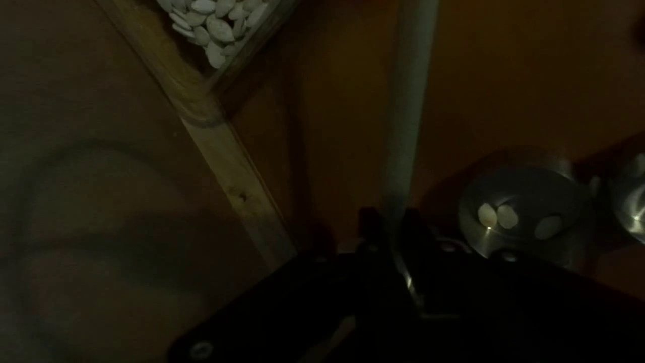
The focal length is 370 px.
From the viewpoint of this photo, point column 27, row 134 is eight inches away.
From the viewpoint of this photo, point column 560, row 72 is eight inches away.
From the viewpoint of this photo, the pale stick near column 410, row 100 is five inches away.
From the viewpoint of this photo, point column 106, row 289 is nine inches away.
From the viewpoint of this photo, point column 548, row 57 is eight inches away.
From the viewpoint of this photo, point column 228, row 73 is eleven inches away.
